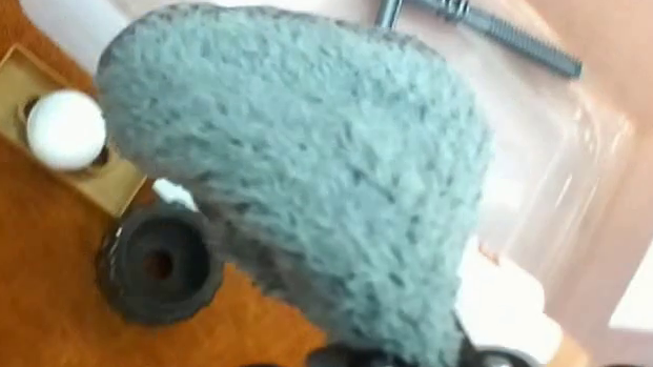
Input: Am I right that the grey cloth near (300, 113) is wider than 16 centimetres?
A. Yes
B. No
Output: B
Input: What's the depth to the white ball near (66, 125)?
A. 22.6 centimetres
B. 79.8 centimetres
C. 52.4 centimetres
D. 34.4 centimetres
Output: D
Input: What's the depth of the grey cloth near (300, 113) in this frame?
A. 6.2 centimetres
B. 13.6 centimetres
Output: B
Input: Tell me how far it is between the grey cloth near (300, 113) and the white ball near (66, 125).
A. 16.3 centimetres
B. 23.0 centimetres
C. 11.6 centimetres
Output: B
